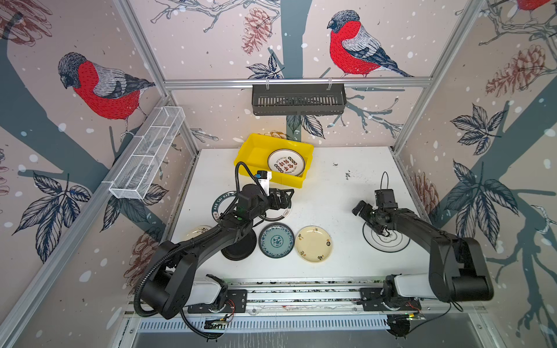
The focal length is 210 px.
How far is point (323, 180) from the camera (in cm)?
110.8
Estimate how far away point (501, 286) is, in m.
0.661
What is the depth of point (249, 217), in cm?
66.8
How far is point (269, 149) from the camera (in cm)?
122.4
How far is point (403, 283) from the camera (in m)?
0.617
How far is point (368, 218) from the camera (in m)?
0.826
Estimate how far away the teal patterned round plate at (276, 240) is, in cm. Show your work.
Actual span ≈ 14.7 cm
Edge pixels: (264, 253), (289, 228)
Span in pixels = √((289 − 264)² + (253 − 228)²) = 35 px
Distance from the camera = focal length × actual span / span in pixels = 210 × 14.7 / 35 = 88.2 cm
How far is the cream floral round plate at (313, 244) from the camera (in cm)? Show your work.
Actual span ≈ 15.8 cm
Edge pixels: (300, 257), (326, 230)
Span in pixels = √((326 − 300)² + (257 − 230)²) = 37 px
Distance from the camera = focal length × actual span / span in pixels = 210 × 15.8 / 37 = 89.7 cm
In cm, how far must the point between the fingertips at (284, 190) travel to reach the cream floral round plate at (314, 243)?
25.7
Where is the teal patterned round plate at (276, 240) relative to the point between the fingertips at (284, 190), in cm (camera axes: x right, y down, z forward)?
-3.3, 21.8, 4.6
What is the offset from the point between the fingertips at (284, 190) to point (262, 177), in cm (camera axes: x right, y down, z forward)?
-8.0, -5.5, -9.2
